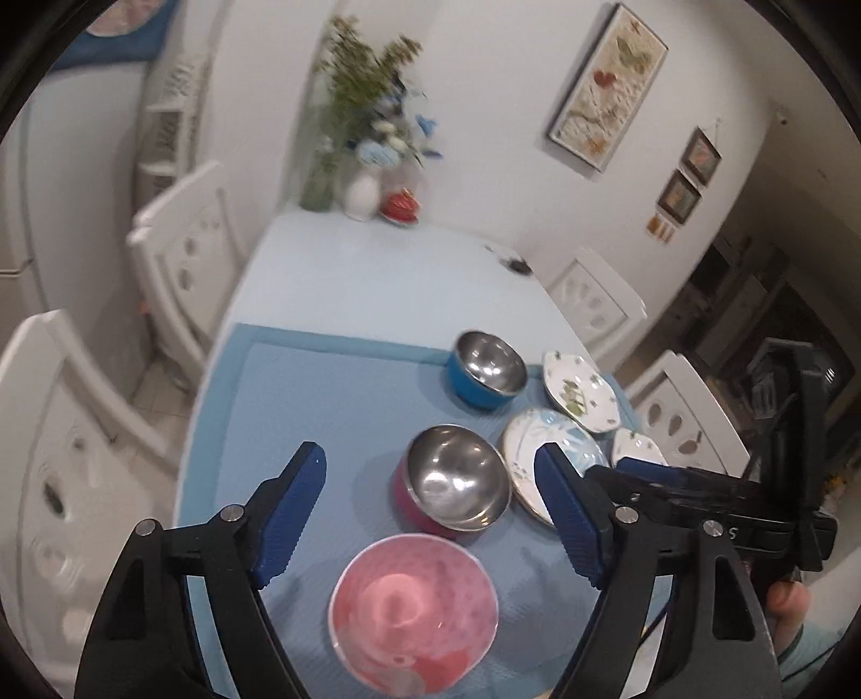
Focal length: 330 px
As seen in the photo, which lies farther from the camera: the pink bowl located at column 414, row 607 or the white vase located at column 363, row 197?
From the camera's viewpoint, the farther of the pink bowl located at column 414, row 607 and the white vase located at column 363, row 197 is the white vase.
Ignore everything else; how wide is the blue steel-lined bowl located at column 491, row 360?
The blue steel-lined bowl located at column 491, row 360 is approximately 106mm in width.
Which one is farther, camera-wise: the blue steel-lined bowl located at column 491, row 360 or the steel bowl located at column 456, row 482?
Checking the blue steel-lined bowl located at column 491, row 360 against the steel bowl located at column 456, row 482, the farther from the camera turns out to be the blue steel-lined bowl.
